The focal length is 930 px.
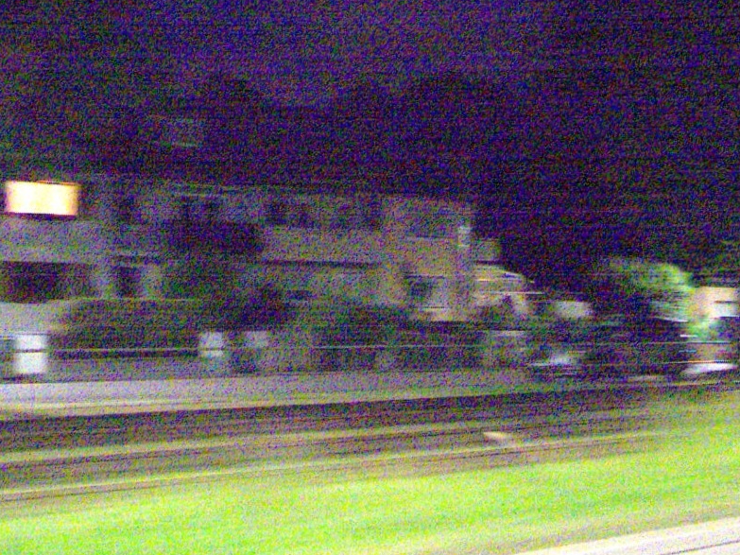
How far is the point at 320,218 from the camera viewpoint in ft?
114

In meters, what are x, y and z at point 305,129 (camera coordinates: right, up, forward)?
(-2.69, 5.76, 37.71)

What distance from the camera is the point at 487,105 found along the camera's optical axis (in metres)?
64.4

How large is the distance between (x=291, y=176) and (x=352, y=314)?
27.3ft

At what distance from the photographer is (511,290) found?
40775mm

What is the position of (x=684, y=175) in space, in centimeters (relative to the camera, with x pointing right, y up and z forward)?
(752, 237, 2381)

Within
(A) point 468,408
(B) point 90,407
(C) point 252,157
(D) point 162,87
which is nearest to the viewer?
(B) point 90,407

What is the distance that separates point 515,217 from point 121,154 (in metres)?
33.7

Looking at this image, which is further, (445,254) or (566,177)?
(566,177)

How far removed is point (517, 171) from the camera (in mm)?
60622

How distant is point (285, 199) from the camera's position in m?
35.3

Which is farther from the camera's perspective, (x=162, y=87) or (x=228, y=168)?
(x=228, y=168)

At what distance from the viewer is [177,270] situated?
94.3 feet

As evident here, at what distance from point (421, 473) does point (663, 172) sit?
17944mm

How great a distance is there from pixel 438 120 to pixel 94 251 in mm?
31253

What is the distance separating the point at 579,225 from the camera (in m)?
60.0

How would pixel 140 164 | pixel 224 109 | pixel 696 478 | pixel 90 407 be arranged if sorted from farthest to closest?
1. pixel 224 109
2. pixel 140 164
3. pixel 90 407
4. pixel 696 478

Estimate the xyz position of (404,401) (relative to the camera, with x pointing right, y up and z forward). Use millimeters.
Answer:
(474, -1730, 13642)

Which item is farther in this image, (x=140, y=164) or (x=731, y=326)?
(x=140, y=164)

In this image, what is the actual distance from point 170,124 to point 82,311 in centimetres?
1341

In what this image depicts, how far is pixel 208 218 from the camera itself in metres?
31.5

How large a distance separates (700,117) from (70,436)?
18387mm

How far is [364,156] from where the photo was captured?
121 ft
